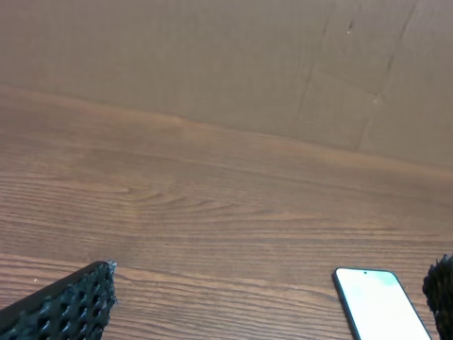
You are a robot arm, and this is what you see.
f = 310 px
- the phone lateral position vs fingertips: 118mm to the right
